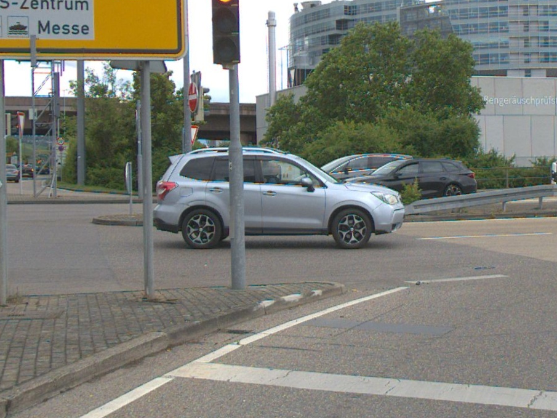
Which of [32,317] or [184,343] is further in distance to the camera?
[32,317]

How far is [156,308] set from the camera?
9618mm

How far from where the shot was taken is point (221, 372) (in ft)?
23.4

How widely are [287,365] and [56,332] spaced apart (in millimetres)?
2128

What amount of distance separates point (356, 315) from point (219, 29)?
3393mm

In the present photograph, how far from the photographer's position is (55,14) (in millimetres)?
10057

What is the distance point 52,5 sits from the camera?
32.9 feet

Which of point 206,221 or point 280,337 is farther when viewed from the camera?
point 206,221

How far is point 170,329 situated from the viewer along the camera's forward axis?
823 cm

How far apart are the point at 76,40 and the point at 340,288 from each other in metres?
4.00

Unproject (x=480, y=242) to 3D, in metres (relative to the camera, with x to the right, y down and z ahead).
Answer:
(3.76, 0.60, 18.36)

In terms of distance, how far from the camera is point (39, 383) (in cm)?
636

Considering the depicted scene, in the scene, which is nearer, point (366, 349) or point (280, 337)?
point (366, 349)

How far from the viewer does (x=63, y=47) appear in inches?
397

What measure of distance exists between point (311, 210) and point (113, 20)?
7.80m

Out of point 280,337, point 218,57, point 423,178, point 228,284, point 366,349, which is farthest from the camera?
point 423,178

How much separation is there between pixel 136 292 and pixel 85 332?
117 inches

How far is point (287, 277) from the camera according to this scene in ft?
44.5

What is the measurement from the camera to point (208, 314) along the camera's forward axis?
9090mm

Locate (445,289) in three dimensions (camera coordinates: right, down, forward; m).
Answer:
(2.02, 0.93, 11.99)

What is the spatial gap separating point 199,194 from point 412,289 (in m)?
6.43

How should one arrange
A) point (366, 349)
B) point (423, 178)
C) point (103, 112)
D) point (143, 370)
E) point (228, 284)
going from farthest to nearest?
point (103, 112) → point (423, 178) → point (228, 284) → point (366, 349) → point (143, 370)

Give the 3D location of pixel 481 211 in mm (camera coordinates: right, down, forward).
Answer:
(5337, 68, 25855)
